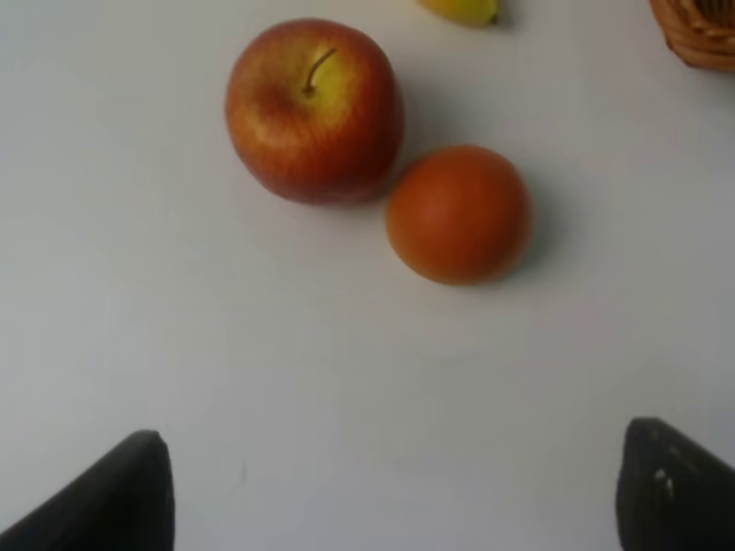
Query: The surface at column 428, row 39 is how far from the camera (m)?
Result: 0.36
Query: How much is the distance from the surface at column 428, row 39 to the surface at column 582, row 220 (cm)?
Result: 12
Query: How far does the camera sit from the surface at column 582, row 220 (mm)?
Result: 347
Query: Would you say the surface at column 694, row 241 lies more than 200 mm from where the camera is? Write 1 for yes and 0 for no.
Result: 1
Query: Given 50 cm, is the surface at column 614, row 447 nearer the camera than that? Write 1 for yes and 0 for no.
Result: 1
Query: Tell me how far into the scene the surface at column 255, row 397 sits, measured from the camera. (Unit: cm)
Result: 34
